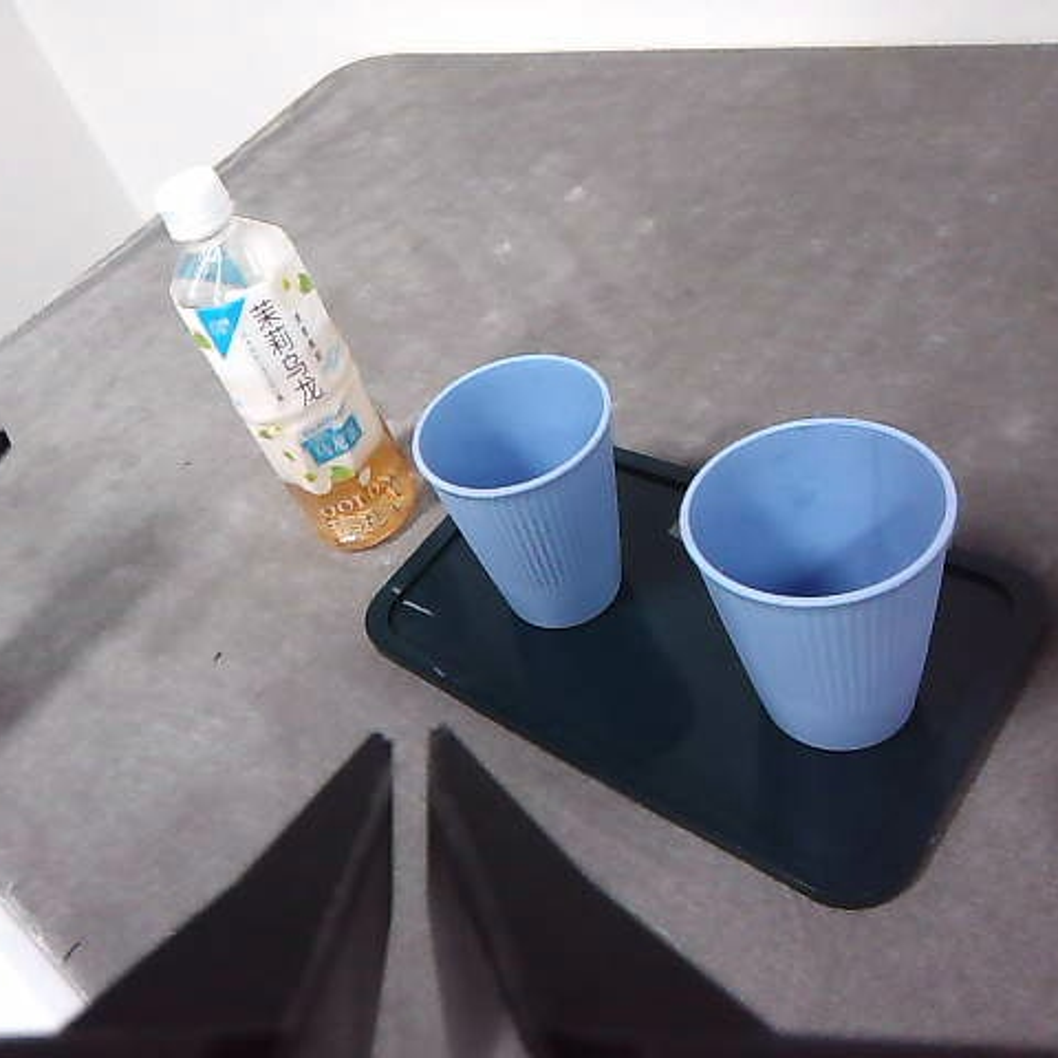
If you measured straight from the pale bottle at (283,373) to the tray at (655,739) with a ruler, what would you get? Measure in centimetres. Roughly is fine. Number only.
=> 22
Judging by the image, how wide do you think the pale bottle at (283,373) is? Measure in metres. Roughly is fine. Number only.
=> 0.06
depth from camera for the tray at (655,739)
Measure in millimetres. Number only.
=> 402
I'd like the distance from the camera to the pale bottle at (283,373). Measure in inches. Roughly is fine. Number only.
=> 18
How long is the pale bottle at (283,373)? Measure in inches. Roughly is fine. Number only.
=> 8
